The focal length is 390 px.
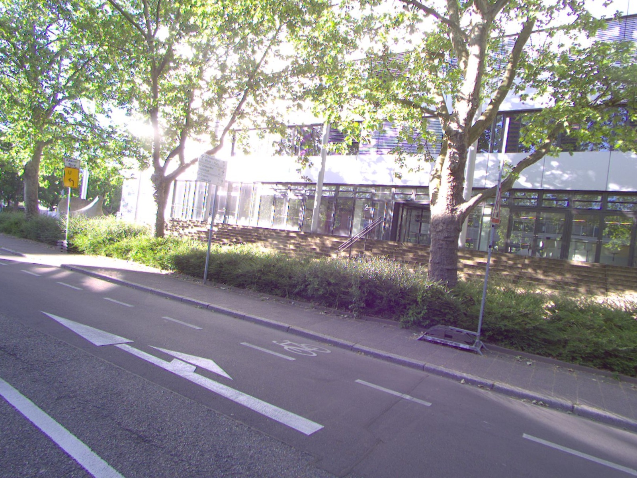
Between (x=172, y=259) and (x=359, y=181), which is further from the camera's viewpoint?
(x=359, y=181)

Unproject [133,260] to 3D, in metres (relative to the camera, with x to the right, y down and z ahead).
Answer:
(-6.36, 0.71, 13.59)

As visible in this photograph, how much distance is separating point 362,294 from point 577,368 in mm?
4164

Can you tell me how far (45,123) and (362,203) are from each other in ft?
55.7

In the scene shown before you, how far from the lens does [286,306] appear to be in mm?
9517

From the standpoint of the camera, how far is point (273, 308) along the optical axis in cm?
901

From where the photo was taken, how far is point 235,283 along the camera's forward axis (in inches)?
433

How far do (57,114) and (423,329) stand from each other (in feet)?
59.2

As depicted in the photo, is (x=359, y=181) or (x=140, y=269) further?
(x=359, y=181)

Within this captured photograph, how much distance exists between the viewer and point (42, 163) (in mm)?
22403

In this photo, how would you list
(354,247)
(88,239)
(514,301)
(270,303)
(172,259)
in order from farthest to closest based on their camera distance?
(354,247) > (88,239) > (172,259) > (270,303) > (514,301)

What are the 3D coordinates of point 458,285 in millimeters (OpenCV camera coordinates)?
(3105, 1003, 8684)

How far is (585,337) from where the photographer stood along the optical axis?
6.75m

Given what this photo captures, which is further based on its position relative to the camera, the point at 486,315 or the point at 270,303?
the point at 270,303

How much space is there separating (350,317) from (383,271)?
1.26 m

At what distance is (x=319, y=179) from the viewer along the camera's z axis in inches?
807

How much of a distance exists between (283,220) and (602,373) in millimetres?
24811

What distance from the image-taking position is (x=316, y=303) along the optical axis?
380 inches

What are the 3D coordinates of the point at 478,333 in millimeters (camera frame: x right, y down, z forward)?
(3138, 1781, 7622)

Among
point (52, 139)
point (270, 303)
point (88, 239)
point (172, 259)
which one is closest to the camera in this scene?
point (270, 303)

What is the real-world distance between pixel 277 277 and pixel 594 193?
15.5m

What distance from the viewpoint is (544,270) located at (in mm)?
13740

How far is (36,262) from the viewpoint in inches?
500
